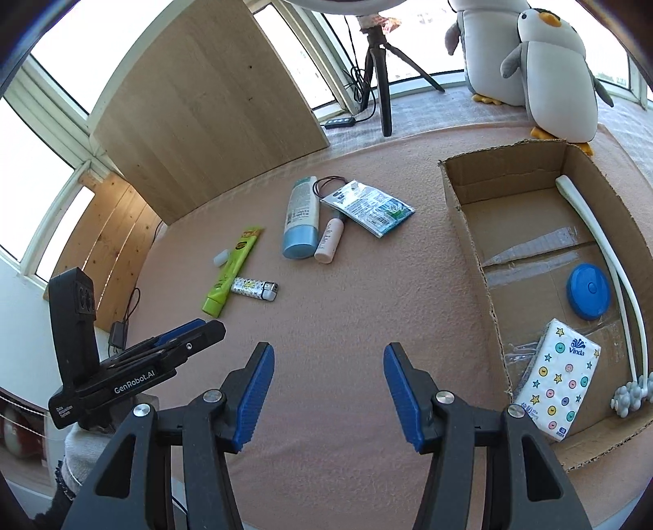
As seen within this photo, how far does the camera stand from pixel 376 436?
0.18 meters

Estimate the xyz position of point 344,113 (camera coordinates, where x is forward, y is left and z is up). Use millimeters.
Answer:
(452, -36, 365)

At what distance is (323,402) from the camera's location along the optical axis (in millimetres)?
216

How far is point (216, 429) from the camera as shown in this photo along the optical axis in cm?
6.3

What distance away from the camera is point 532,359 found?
13.4 cm

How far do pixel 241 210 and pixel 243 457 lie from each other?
16.08 inches

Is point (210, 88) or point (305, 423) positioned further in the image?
point (210, 88)

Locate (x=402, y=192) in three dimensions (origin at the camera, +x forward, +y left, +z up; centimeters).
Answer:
(28.3, -9.0, 11.0)

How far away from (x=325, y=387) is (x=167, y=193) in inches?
24.99

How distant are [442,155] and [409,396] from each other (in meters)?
0.32

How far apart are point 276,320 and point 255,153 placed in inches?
13.75

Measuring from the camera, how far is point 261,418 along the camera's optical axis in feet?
0.77

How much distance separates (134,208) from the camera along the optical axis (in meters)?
0.61

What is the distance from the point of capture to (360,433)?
188 mm

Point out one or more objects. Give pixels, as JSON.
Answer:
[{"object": "white star-printed tissue pack", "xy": [560, 391]}, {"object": "round blue lid", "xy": [587, 290]}, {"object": "long white plastic handle", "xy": [594, 224]}]

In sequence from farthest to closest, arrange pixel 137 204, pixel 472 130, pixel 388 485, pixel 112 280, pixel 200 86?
pixel 137 204, pixel 112 280, pixel 200 86, pixel 472 130, pixel 388 485

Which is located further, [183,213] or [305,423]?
[183,213]

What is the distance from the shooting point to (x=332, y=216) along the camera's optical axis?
0.981 feet
